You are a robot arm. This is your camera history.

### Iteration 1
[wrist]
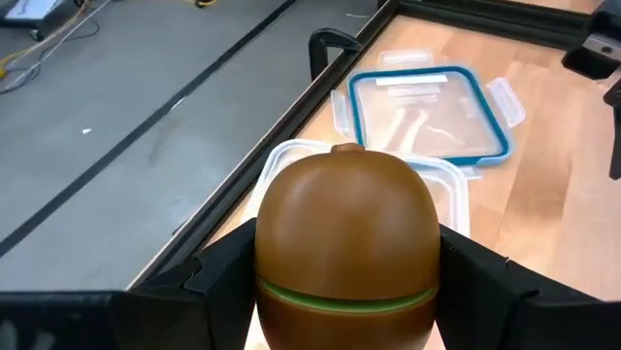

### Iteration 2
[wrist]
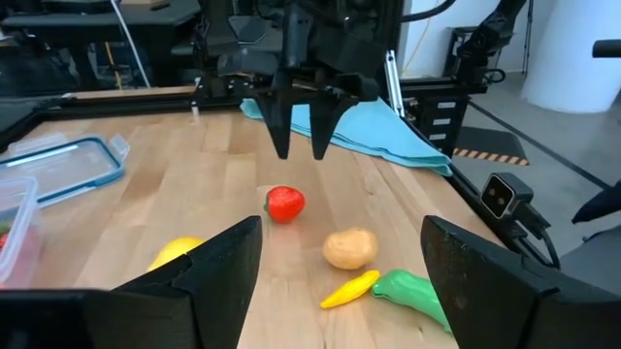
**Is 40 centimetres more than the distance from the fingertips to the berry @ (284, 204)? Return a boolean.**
True

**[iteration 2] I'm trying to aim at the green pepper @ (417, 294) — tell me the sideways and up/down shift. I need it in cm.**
8.2 to the right, 13.9 down

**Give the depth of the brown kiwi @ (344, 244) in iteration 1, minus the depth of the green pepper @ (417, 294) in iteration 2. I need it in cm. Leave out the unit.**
-20.7

